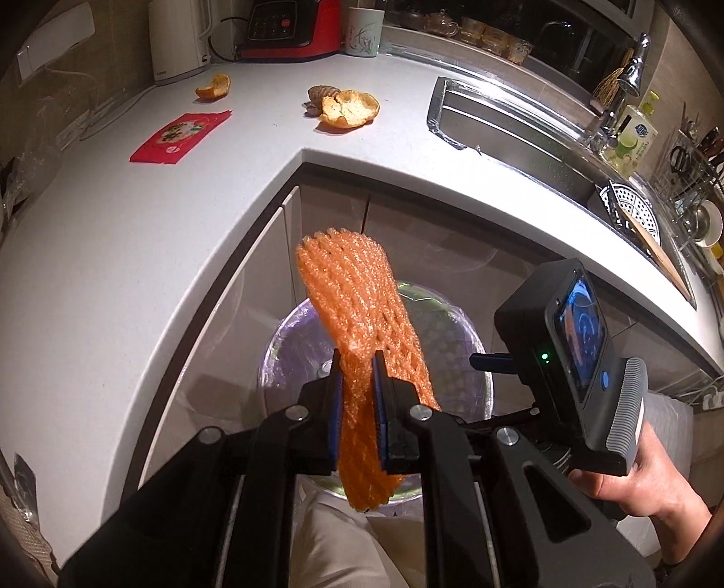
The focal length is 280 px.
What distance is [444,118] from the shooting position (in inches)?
21.76

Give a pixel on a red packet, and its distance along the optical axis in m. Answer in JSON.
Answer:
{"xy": [180, 137], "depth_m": 0.239}

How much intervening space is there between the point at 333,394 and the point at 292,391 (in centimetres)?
21.8

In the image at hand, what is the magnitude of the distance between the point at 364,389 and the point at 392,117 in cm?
31.9

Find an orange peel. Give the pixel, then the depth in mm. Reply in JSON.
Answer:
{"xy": [215, 86], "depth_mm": 305}

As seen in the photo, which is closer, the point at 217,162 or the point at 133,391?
the point at 133,391

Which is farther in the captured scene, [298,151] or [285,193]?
[285,193]

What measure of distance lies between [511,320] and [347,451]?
8.9 centimetres

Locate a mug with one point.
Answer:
(364, 35)

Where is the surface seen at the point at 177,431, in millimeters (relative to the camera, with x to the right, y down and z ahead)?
(-142, 108, 167)

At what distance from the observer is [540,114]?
0.48 metres

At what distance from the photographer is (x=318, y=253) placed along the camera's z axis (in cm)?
13.6

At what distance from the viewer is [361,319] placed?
0.12 meters

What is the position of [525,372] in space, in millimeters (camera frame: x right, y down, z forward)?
(80, 37, 111)

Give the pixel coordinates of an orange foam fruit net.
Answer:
(357, 308)

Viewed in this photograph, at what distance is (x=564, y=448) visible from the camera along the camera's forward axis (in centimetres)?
9.8

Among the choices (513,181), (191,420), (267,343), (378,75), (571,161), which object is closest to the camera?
(191,420)

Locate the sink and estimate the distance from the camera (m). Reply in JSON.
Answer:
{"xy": [520, 140], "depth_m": 0.528}

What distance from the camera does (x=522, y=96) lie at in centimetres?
49.7

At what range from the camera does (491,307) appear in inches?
14.17

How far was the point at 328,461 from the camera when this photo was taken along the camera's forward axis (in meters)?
0.06

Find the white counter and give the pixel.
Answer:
(113, 253)
